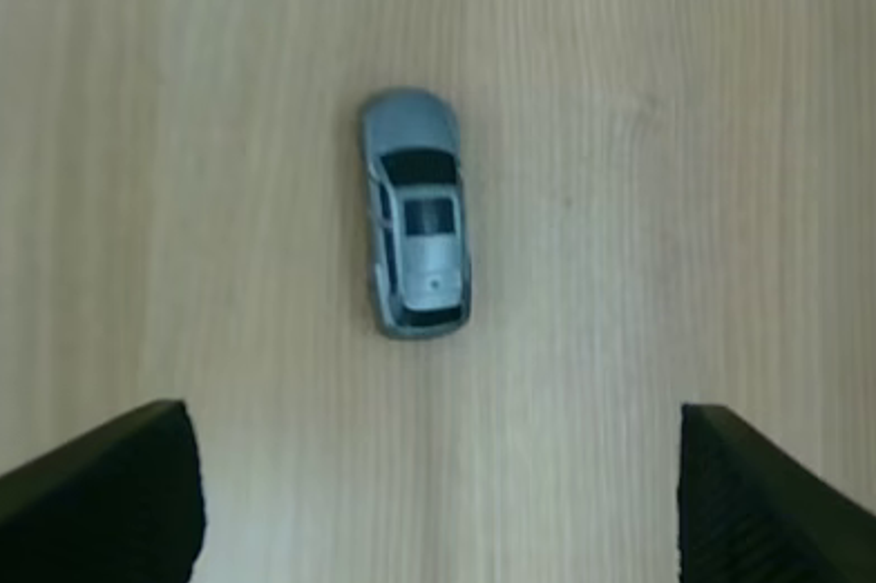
* **real length of the car:** 3 inches.
* **the car_width:** 1 inch.
* **distance camera to the car:** 9 inches.
